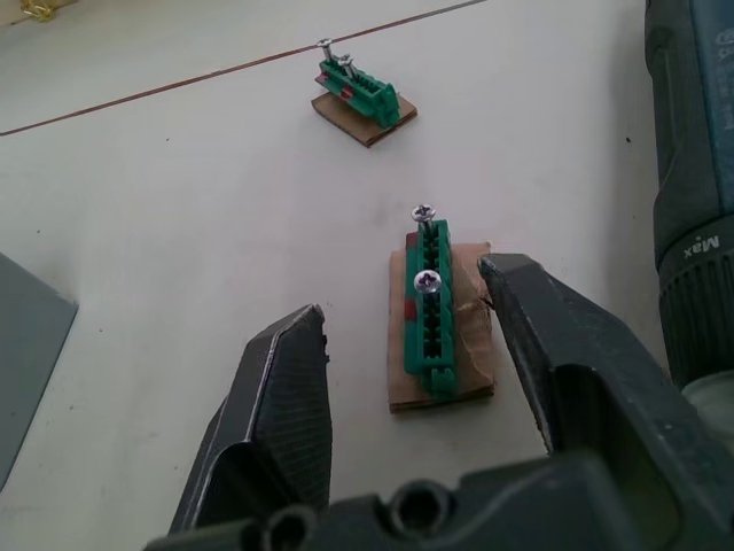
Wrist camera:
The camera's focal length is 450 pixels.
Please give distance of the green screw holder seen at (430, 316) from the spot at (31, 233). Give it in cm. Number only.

18.3

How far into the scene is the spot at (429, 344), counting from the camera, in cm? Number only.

9.8

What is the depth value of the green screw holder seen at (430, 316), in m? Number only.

0.102

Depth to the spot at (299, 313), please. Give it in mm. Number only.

110

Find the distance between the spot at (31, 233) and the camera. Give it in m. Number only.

0.190

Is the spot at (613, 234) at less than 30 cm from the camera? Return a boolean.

True

